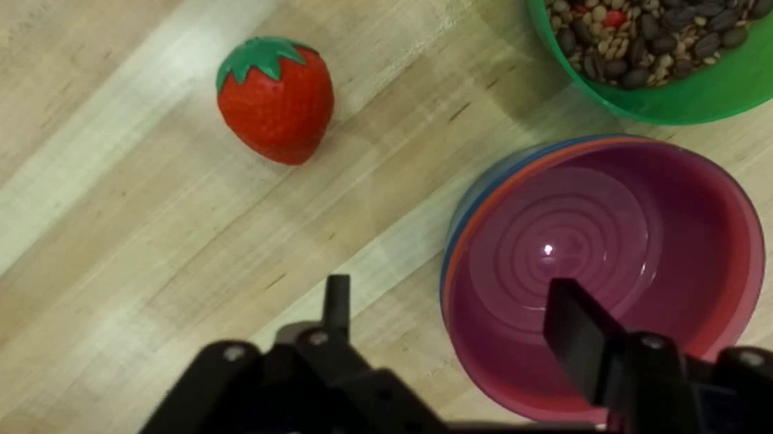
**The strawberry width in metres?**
0.045

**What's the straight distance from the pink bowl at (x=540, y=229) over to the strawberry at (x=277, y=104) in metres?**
0.134

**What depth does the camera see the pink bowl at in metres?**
0.239

